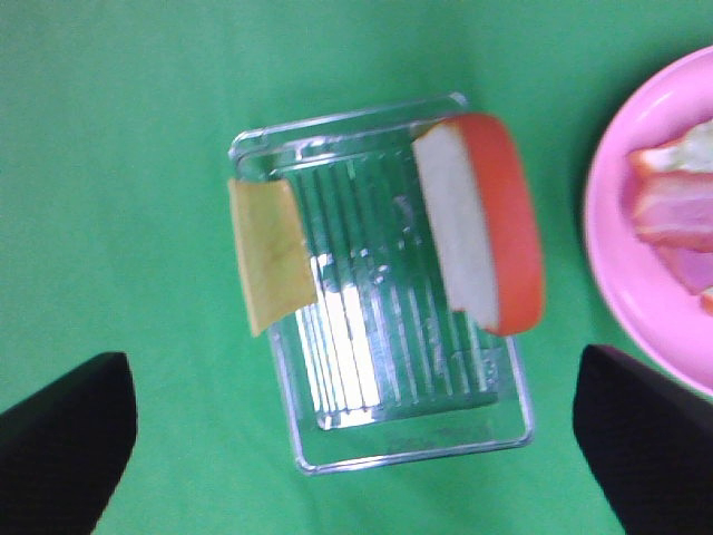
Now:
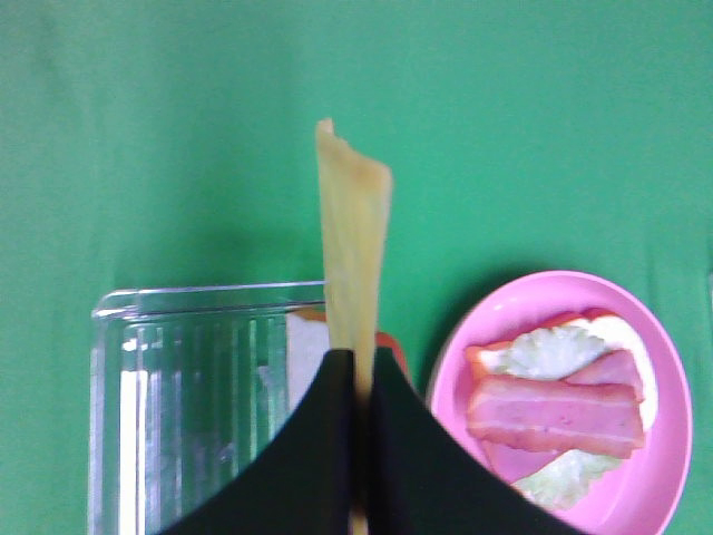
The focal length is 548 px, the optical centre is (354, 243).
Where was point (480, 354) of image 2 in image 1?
[645, 155]
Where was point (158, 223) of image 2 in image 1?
[278, 73]
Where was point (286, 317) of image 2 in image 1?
[413, 145]
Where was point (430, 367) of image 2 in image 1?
[586, 180]
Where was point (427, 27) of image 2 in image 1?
out of view
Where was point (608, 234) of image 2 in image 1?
out of view
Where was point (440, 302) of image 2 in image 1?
[592, 106]
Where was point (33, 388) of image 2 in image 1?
[204, 235]
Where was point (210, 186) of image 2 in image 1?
[319, 26]
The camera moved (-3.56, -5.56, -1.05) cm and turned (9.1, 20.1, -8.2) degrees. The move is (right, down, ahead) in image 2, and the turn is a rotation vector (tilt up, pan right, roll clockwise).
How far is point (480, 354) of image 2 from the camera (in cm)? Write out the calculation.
Same point in image 1: (645, 155)
Lens distortion: small
With the camera's turn undone = (645, 155) rotated by (-9.1, -20.1, 8.2) degrees = (431, 273)
Disparity in y = 273 - 354 = -81 px
Pixels from centre = 273 - 243 = 30 px
Depth = (focal length * move down - pixels from centre * move ahead) / disparity = (548 * (-5.56) - 30 * (-1.05)) / (-81) = (-3046.88 - (-31.5)) / (-81) = -3015.38 / (-81) = 37.2 cm
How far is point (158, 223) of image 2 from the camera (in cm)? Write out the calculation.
Same point in image 1: (278, 73)
Lens distortion: small
With the camera's turn undone = (278, 73) rotated by (-9.1, -20.1, 8.2) degrees = (93, 128)
Disparity in y = 128 - 223 = -95 px
Pixels from centre = 128 - 243 = -115 px
Depth = (focal length * move down - pixels from centre * move ahead) / disparity = (548 * (-5.56) - (-115) * (-1.05)) / (-95) = (-3046.88 - 120.75) / (-95) = -3167.63 / (-95) = 33.3 cm
